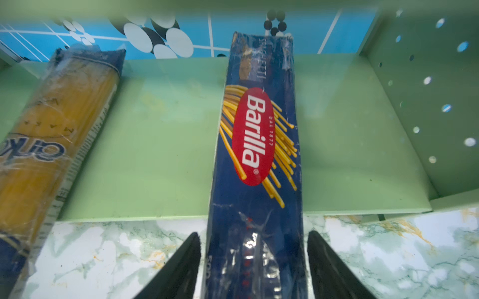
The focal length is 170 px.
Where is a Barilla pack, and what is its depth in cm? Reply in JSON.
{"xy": [255, 249], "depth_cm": 8.9}
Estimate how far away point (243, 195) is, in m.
0.101
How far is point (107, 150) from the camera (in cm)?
16.7
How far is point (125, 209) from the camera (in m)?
0.142
